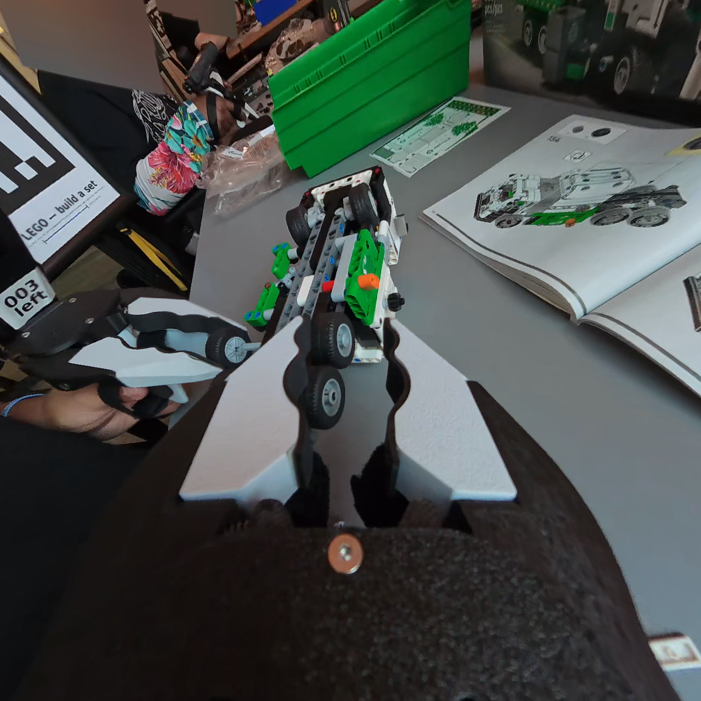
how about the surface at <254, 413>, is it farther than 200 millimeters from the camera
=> no
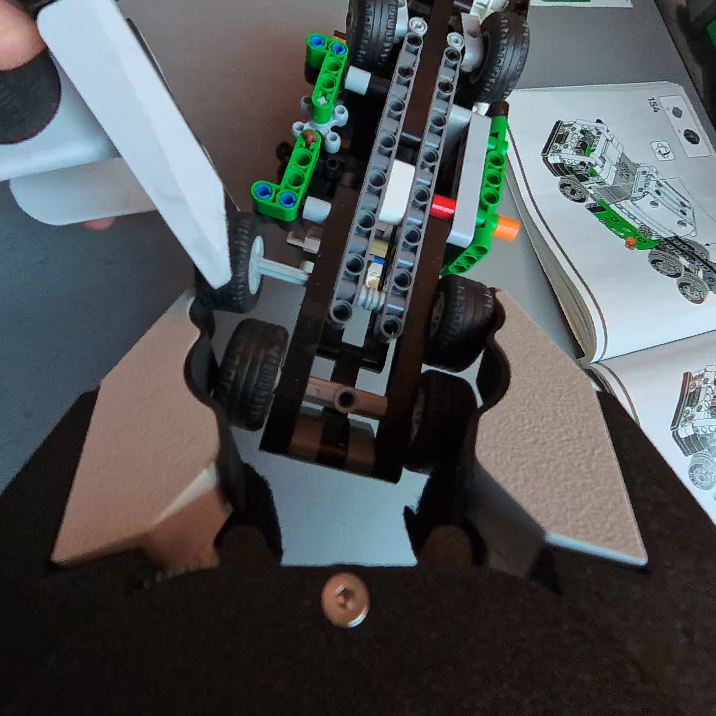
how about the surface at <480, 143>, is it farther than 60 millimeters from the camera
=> yes
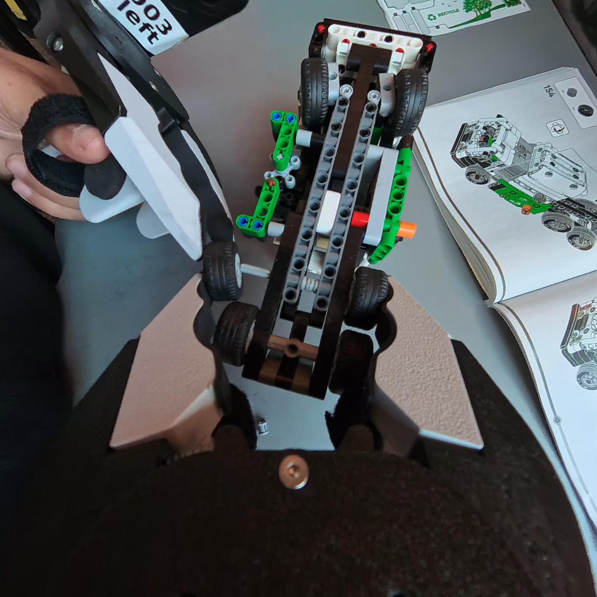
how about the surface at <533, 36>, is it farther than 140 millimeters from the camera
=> yes
